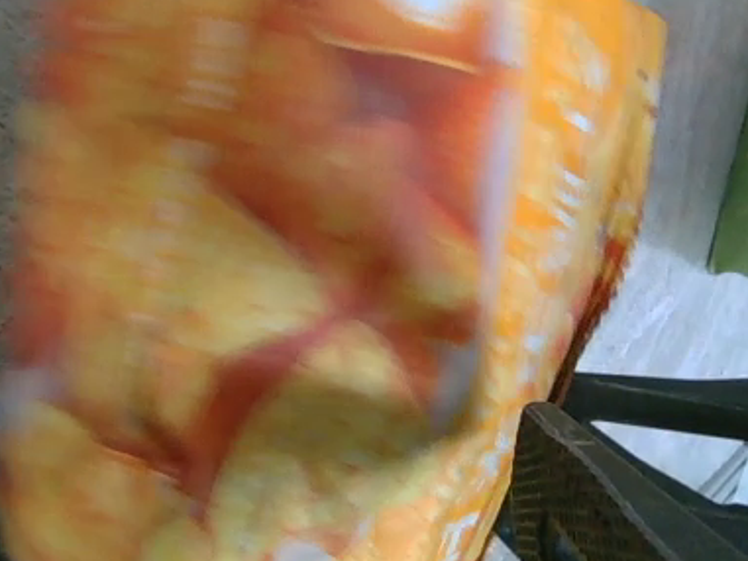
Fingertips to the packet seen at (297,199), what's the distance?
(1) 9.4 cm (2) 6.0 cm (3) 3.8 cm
3
